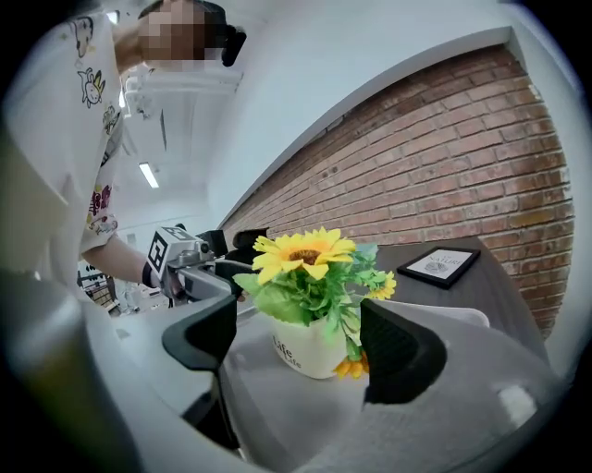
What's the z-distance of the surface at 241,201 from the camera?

163.3 cm.

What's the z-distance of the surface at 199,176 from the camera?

325.8 cm.

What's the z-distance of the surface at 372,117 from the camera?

47.4 cm.

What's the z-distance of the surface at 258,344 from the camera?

19.3 cm.

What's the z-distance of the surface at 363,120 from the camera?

50.9 cm.

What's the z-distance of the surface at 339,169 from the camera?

67.4 cm.

